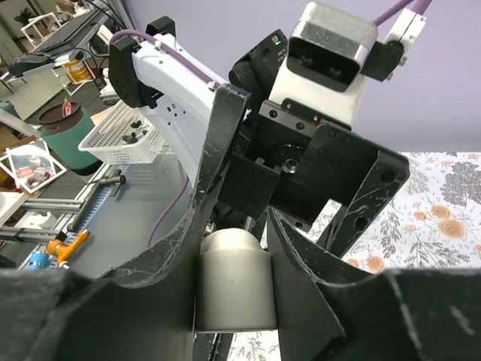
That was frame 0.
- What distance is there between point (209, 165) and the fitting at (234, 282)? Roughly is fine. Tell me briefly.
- approx 97 millimetres
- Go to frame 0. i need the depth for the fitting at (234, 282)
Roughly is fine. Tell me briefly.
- That's 112 millimetres.
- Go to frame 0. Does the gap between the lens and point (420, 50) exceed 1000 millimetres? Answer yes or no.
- no
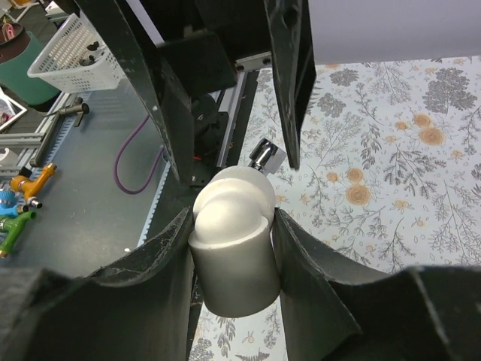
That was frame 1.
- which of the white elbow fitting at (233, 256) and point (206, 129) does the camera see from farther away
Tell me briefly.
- Point (206, 129) is more distant.
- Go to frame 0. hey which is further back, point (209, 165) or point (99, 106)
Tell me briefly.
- Point (99, 106) lies farther out.
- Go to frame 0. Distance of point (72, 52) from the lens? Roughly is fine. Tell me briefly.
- I'd estimate 707 millimetres.
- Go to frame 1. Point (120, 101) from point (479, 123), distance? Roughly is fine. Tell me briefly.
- Looks like 822 millimetres.
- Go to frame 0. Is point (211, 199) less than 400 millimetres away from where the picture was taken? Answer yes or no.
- yes
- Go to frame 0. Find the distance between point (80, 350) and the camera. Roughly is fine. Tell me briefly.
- Its depth is about 37 millimetres.
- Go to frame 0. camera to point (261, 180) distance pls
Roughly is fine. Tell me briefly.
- Close to 222 millimetres.
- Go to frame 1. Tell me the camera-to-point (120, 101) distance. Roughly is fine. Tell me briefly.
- Roughly 811 millimetres.
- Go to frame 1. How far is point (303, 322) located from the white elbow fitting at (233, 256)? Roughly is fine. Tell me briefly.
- Estimated: 39 millimetres.
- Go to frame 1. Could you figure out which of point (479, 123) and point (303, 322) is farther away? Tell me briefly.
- Farther: point (479, 123)
